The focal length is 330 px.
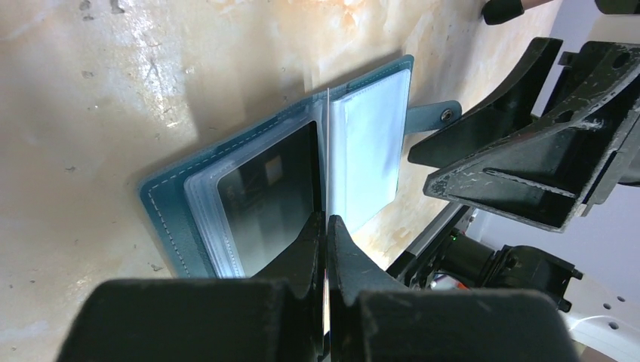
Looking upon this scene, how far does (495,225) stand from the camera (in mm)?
741

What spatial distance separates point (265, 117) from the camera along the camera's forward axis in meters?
0.133

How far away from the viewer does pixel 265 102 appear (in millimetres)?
129

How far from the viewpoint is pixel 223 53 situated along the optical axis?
108 millimetres

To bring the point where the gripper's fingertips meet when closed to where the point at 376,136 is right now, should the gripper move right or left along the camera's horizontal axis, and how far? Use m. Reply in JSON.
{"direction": "right", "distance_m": 0.028}

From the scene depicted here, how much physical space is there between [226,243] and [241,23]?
0.084 metres

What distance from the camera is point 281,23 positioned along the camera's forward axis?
12.0 cm

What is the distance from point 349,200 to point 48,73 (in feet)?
0.468

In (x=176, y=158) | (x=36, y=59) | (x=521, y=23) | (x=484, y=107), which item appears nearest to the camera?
(x=36, y=59)

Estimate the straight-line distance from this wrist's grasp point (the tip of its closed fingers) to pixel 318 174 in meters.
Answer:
0.026

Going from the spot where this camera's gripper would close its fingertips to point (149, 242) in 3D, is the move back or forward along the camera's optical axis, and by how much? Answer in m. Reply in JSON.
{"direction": "back", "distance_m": 0.034}

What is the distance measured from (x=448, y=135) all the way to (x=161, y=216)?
19.5cm

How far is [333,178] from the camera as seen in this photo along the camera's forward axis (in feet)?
0.553

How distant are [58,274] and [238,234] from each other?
6.0 cm

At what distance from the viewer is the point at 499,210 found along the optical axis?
19.6 cm

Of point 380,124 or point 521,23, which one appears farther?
point 521,23

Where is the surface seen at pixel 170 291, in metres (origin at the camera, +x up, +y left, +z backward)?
(-0.011, 0.016, -0.033)

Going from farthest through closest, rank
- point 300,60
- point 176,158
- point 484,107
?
point 484,107, point 300,60, point 176,158

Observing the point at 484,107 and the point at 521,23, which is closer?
the point at 484,107

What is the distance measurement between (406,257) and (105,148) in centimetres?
34.7

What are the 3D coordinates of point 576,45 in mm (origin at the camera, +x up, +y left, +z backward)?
(206, -382, -489)

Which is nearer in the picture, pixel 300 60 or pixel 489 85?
pixel 300 60

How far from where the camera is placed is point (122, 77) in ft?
0.291

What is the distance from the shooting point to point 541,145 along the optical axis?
0.587 feet

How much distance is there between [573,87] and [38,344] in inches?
10.91

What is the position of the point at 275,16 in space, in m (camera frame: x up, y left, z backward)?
(0.059, 0.018, -0.117)

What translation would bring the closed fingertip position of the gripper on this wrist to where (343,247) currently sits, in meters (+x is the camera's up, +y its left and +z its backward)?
(-0.001, -0.006, 0.048)
